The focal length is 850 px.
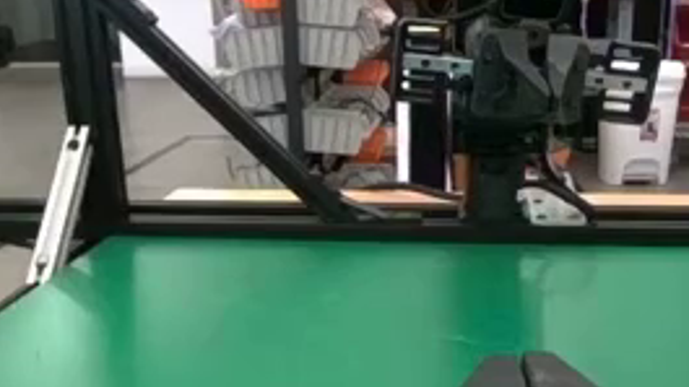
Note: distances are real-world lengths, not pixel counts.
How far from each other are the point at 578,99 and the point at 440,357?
0.659 ft

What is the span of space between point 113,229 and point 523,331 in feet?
1.38

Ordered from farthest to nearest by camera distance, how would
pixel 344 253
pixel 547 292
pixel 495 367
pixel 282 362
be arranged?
pixel 344 253, pixel 547 292, pixel 282 362, pixel 495 367

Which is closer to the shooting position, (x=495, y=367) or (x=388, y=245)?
(x=495, y=367)

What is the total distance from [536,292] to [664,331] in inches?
4.18

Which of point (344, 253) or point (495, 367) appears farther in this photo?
point (344, 253)

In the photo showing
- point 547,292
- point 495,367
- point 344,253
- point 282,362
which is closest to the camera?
point 495,367

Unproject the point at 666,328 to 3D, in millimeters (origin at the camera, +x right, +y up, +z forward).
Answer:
(221, -93, 551)

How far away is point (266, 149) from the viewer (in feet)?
2.51

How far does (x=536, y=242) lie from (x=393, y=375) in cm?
27.3

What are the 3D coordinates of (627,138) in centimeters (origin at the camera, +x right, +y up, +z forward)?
(136.9, 26.2, 393.9)

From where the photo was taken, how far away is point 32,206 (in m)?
0.85

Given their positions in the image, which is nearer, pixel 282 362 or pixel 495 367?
pixel 495 367

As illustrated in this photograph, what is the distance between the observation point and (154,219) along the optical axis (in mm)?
809

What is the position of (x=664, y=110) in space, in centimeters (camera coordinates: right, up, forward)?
(152.1, 39.5, 386.6)

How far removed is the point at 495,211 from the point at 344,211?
0.14m

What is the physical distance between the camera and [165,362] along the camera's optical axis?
54.2 centimetres

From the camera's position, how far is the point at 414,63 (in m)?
0.58

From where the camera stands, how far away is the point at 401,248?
738mm

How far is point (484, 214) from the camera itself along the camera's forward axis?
74.2 centimetres

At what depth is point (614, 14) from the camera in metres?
4.11

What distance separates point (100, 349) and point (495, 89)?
313mm

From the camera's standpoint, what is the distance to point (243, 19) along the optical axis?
279.3 centimetres
